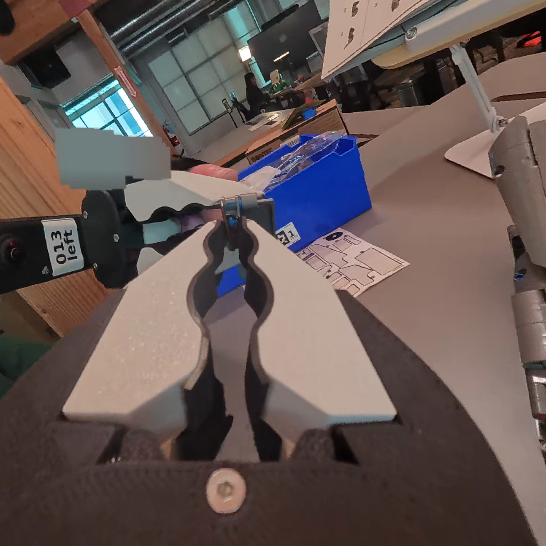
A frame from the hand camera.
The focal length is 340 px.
Say the depth of the spot at (256, 371). Report lengths in cm.

7.3 centimetres

i need the depth for the spot at (336, 447)
Report lengths in cm.

6.4 centimetres

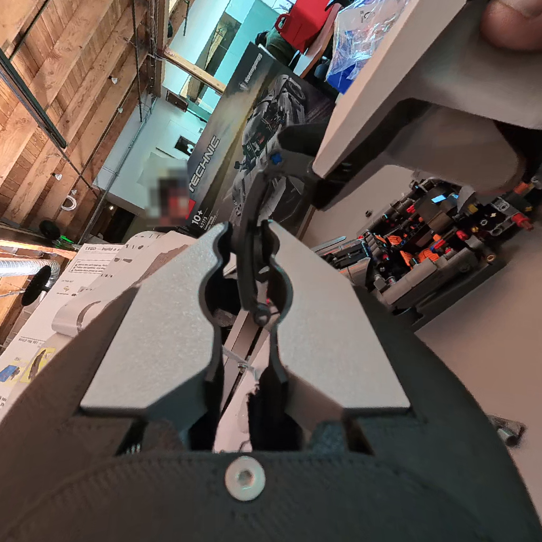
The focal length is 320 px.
Say the depth of the spot at (424, 33). Report lengths in cm.

9.7 centimetres

i need the depth for the spot at (171, 348)
Report lengths in cm.

7.4 centimetres

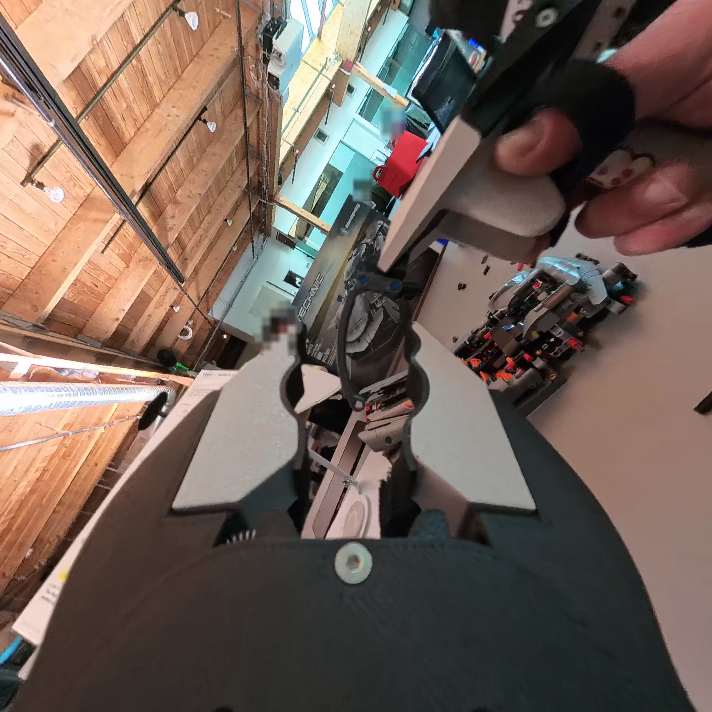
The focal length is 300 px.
Say the depth of the spot at (483, 481). Report lengths in cm.

6.6 centimetres

i need the depth for the spot at (373, 468)
Report lengths in cm.

52.4 centimetres

